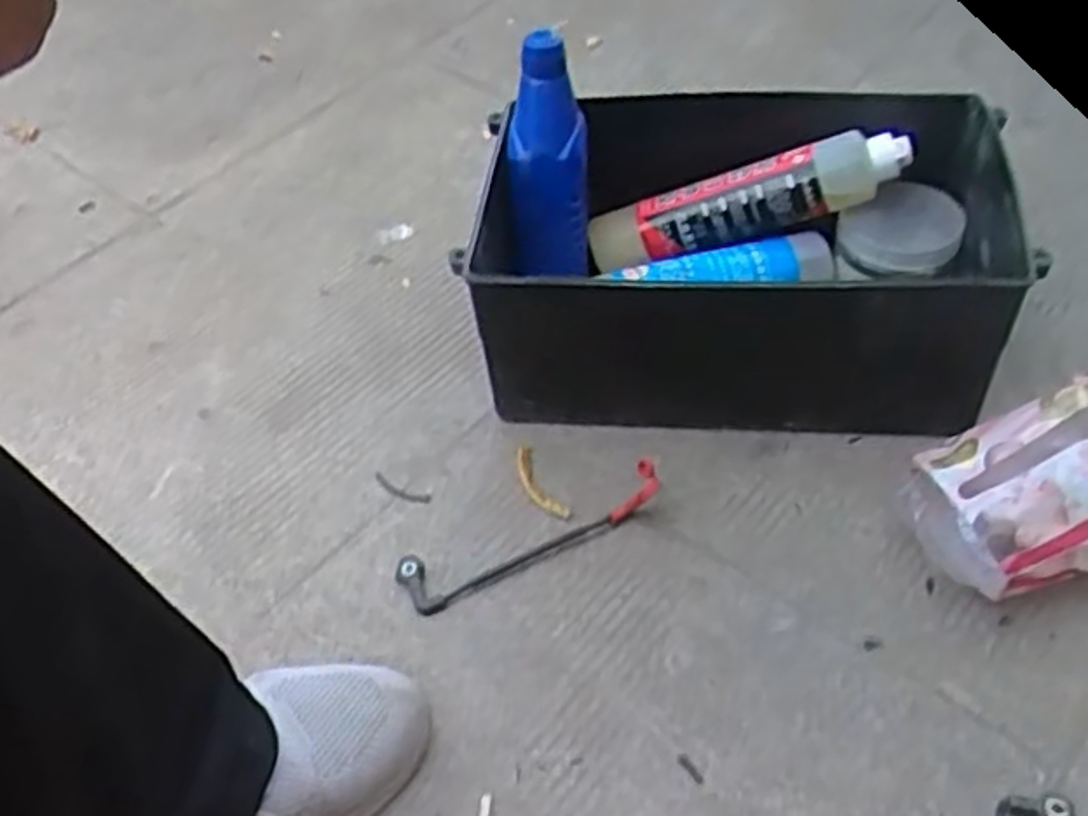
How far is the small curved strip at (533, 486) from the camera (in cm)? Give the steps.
Opposite edges: (519, 446), (566, 520)
Actual span: about 5.7 cm
Span in pixels = sqrt((566 - 519)^2 + (520 - 446)^2) = 88 px
Focal length: about 1010 px
Depth = focal length * actual span / span in pixels = 1010 * 5.7 / 88 = 65.4 cm
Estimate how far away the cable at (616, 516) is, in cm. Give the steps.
Opposite edges: (400, 586), (660, 480)
Actual span: about 17.1 cm
Span in pixels = sqrt((660 - 400)^2 + (586 - 480)^2) = 281 px
Depth = focal length * actual span / span in pixels = 1010 * 17.1 / 281 = 61.5 cm
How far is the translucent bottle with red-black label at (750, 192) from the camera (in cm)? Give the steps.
Opposite edges: (593, 256), (913, 147)
Actual span: about 24.2 cm
Span in pixels = sqrt((913 - 593)^2 + (256 - 147)^2) = 338 px
Depth = focal length * actual span / span in pixels = 1010 * 24.2 / 338 = 72.3 cm
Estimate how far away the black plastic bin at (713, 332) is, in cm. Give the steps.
Opposite edges: (447, 257), (1050, 257)
Actual span: about 41.0 cm
Span in pixels = 1050 - 447 = 603 px
Depth = focal length * actual span / span in pixels = 1010 * 41.0 / 603 = 68.7 cm
